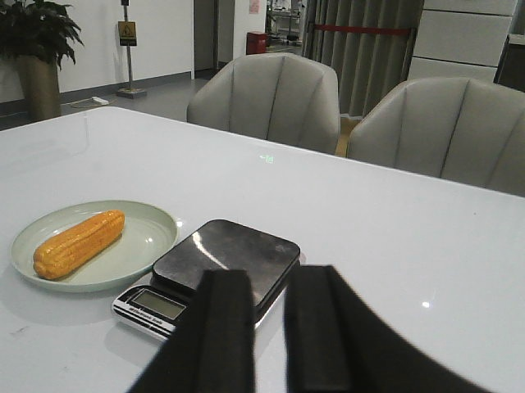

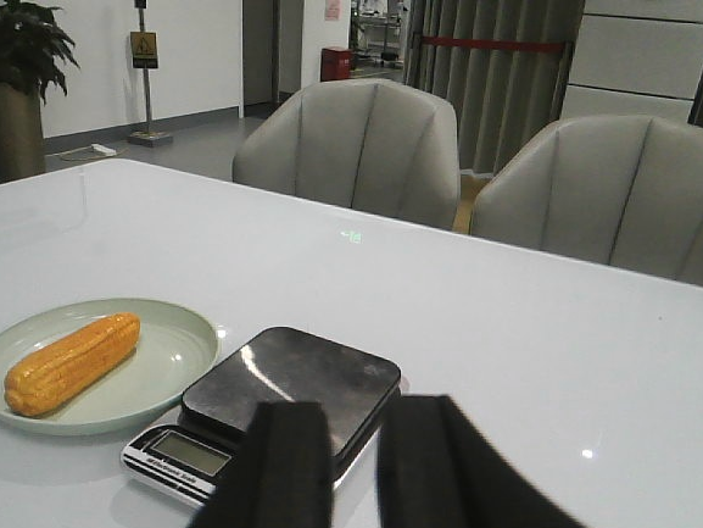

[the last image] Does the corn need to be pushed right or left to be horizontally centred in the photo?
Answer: right
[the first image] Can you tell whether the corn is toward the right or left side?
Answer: left
